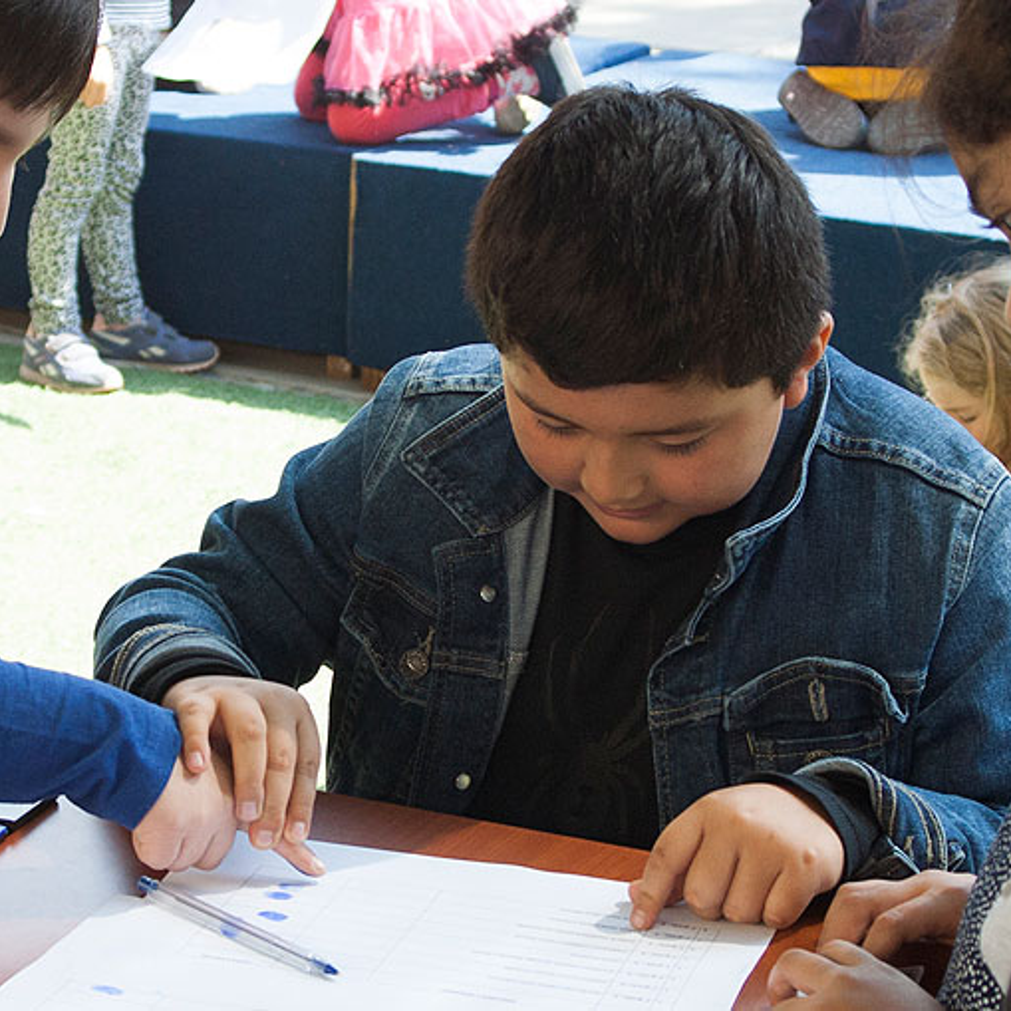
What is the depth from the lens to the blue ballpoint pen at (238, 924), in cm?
101.7
